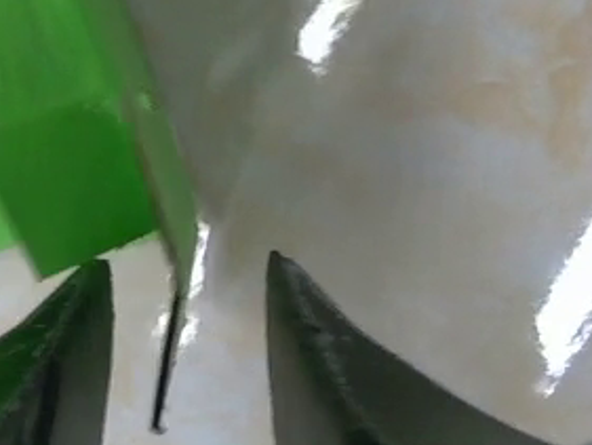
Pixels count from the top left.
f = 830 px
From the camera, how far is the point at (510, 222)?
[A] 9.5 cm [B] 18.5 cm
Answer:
[B]
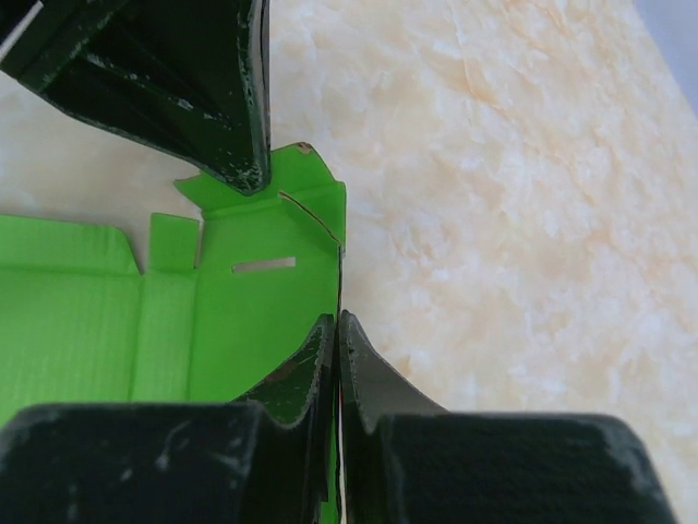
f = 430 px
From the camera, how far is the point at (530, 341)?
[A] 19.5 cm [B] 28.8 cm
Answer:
[B]
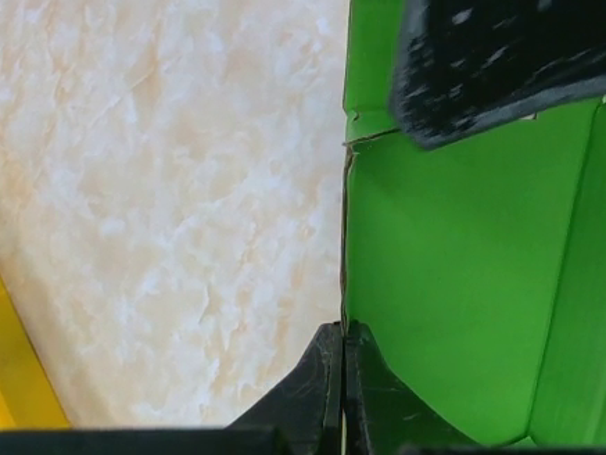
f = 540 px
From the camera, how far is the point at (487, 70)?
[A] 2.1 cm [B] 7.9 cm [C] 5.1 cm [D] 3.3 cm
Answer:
[B]
